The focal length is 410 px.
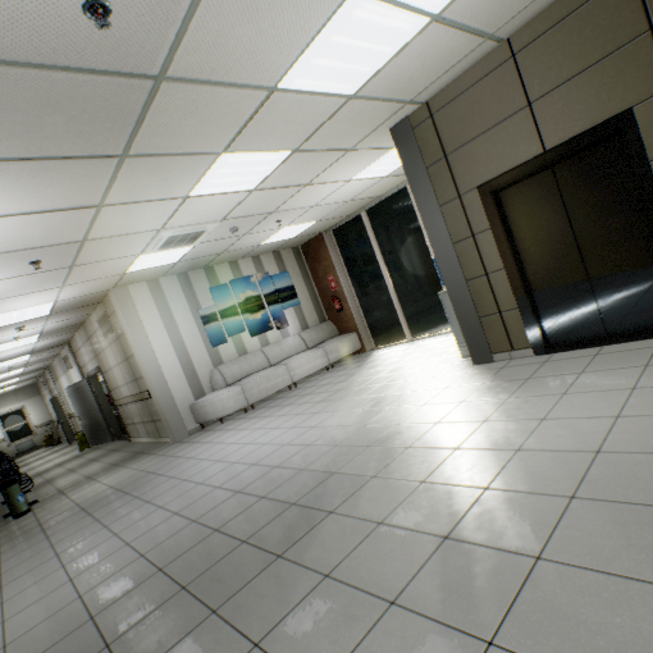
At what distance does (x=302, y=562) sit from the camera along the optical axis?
8.17ft

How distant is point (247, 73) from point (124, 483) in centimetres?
598

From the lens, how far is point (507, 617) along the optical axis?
5.28ft

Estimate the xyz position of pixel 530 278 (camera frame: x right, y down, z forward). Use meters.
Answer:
(2.38, -0.55, 4.85)

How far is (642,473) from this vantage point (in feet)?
7.14

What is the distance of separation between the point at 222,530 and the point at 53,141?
10.8 ft

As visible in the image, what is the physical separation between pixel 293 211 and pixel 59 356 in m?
11.6

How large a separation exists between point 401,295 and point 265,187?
15.8 ft

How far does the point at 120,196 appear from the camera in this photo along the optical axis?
4333 mm

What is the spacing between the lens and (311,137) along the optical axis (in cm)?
475

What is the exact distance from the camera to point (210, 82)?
3.13 meters

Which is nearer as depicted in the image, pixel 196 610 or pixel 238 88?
pixel 196 610

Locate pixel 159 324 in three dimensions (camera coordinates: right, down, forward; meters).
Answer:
(-3.47, -0.03, 8.45)

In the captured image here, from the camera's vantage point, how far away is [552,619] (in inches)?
60.5

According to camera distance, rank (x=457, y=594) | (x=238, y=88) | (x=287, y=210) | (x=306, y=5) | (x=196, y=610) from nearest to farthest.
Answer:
(x=457, y=594), (x=196, y=610), (x=306, y=5), (x=238, y=88), (x=287, y=210)

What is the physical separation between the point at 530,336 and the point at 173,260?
20.1 feet

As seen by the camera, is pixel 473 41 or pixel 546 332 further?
pixel 546 332

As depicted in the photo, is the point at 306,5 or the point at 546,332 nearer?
the point at 306,5

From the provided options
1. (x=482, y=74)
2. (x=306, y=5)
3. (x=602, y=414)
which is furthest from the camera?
(x=482, y=74)

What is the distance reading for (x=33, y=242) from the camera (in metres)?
4.61

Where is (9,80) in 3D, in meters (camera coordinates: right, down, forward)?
(-1.82, -1.41, 2.39)

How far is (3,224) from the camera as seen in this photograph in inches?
156

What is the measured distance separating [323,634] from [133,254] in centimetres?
601
